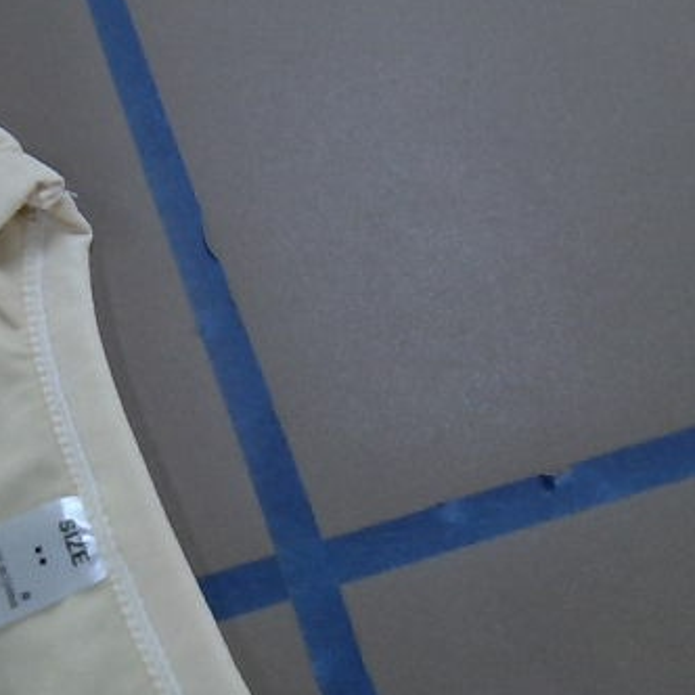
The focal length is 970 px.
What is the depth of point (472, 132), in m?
0.233
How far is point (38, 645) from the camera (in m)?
0.190
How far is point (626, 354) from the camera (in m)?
0.205
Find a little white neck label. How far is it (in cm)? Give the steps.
Position in the image: (30, 559)
Opposite edges: (16, 518), (52, 605)
Size in pixels = √((52 - 16)² + (605 - 518)²) = 94 px
Actual size ≈ 2.0 cm
Depth = focal length × actual size / size in pixels = 970 × 2.0 / 94 = 20.6 cm
